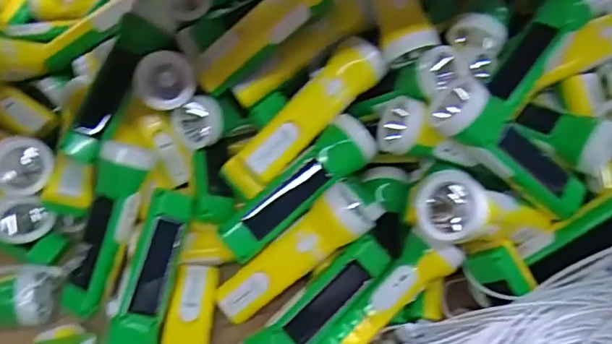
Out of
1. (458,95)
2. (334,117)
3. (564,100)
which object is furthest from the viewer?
(564,100)

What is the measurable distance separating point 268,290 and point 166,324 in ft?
0.329

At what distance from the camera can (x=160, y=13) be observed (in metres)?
0.536

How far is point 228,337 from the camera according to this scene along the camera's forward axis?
526mm

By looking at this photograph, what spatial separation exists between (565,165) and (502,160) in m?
0.070

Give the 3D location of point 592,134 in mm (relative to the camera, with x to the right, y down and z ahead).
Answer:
(257, -33, 482)

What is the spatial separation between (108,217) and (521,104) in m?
0.404

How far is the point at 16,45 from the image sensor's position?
57.1 centimetres

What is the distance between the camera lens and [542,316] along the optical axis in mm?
426

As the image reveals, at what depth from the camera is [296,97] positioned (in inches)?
19.81

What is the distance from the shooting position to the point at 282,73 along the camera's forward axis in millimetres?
534

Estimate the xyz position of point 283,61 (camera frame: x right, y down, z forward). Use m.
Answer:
(-0.022, -0.110, 0.530)

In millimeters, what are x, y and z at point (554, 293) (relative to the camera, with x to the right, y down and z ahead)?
(203, 100, 439)

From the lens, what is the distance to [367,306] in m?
0.485

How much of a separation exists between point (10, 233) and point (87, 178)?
85mm

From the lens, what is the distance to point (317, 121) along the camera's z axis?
507mm

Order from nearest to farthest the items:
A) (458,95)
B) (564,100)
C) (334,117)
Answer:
(458,95) < (334,117) < (564,100)

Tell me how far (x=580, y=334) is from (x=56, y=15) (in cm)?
67.0

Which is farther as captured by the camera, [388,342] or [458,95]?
[388,342]

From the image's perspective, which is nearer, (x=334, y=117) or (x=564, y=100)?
(x=334, y=117)

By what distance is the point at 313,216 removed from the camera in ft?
1.602

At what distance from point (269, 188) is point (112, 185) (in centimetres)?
14.3

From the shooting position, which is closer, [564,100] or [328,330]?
[328,330]
